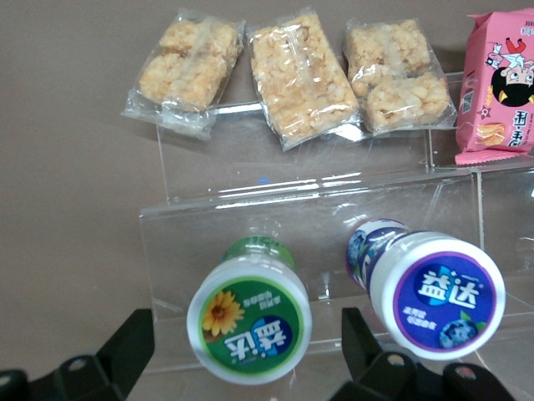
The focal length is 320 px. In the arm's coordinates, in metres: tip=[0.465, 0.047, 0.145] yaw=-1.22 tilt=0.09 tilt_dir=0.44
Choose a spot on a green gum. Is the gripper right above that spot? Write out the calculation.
Green gum: at (248, 318)
Spot straight below the gripper: (250, 311)
Offset right in the picture: about 0.000 m
Offset up in the picture: about 0.003 m
Picture right, in the arm's axes = (cos(yaw), sin(yaw)) = (cos(-1.22), sin(-1.22)) = (0.344, -0.939)
Picture up, in the arm's axes = (-sin(yaw), cos(yaw)) = (0.939, 0.344)
Move = offset right * picture right + offset up * picture up = 0.000 * (0.344, -0.939) + 0.003 * (0.939, 0.344) = (0.003, 0.001) m
Goal = tip + move = (0.465, 0.047) + (0.003, 0.001) = (0.468, 0.048) m
Length of the move = sqrt(0.003^2 + 0.001^2) = 0.003 m
Lined up (within 0.02 m)? 0.003 < 0.02, so yes
